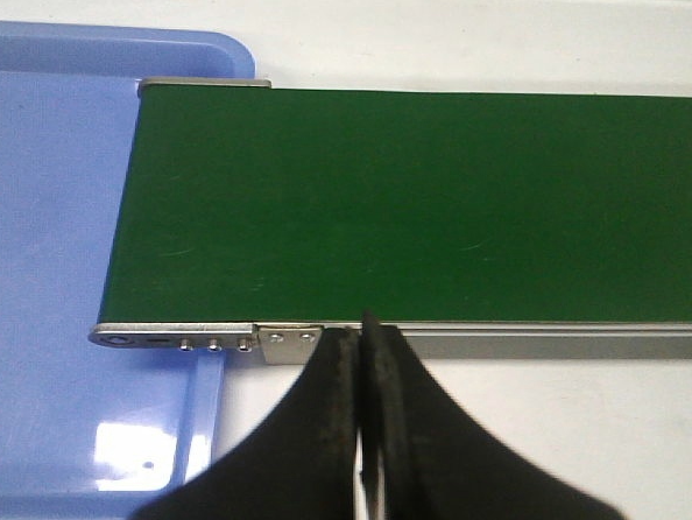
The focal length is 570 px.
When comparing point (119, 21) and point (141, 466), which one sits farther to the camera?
point (119, 21)

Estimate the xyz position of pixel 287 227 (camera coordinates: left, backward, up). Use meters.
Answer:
(0.031, -0.306, 0.017)

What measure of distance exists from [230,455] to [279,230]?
0.782 ft

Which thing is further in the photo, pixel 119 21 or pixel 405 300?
pixel 119 21

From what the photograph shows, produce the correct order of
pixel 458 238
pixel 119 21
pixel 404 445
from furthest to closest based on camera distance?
1. pixel 119 21
2. pixel 458 238
3. pixel 404 445

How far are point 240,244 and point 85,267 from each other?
0.124 meters

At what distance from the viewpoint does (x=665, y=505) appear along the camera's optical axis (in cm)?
31.7

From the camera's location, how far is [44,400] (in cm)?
32.6

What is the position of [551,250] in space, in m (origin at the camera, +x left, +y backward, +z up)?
(-0.111, -0.307, 0.005)

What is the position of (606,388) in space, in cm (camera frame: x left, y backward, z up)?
(-15.5, -34.3, -7.6)

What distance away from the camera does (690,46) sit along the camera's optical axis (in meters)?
0.459

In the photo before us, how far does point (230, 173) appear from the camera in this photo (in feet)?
1.046

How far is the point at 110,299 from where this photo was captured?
0.940 feet

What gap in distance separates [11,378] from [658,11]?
549 mm

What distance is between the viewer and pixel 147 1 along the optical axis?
0.456 m

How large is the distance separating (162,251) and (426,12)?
12.09 inches

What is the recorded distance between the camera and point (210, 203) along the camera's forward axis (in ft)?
1.019

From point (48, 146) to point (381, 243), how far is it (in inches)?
9.89

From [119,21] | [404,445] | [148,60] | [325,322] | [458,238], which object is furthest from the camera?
[119,21]

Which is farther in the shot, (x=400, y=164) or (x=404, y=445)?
(x=400, y=164)

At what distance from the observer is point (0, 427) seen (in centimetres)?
31.9

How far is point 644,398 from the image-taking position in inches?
13.44

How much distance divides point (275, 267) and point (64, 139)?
20.8 centimetres
